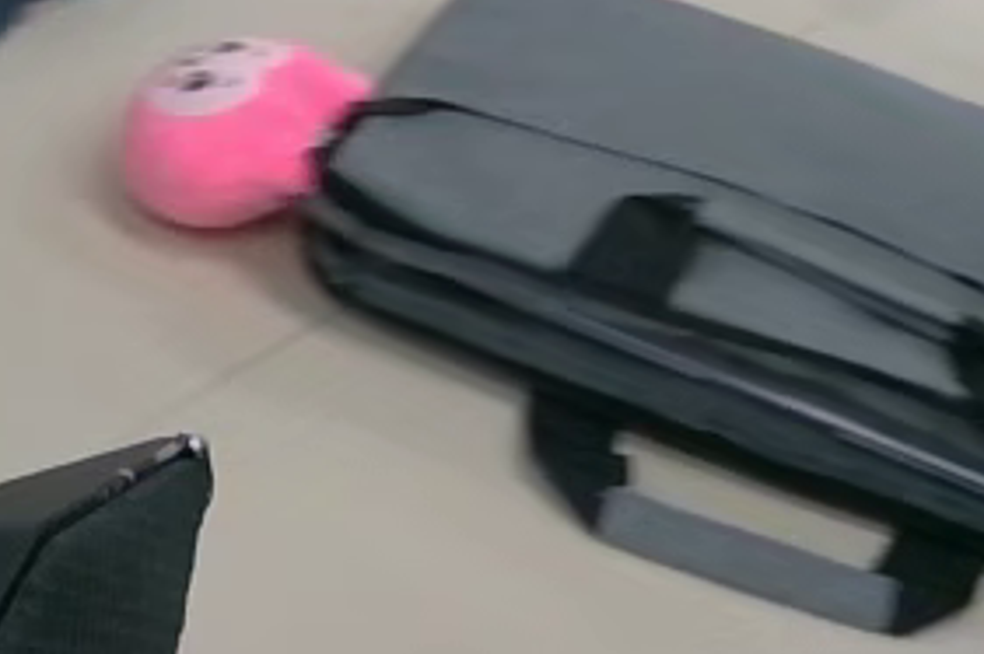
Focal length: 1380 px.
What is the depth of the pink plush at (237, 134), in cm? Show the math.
True size ≈ 7.5 cm
Edge pixels: (124, 134), (327, 134)
Apparent size = 327 - 124 = 203 px
Depth = focal length × true size / apparent size = 1380 × 7.5 / 203 = 51.0 cm
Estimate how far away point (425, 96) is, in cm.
54.5
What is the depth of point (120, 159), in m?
0.555
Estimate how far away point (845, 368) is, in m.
0.458
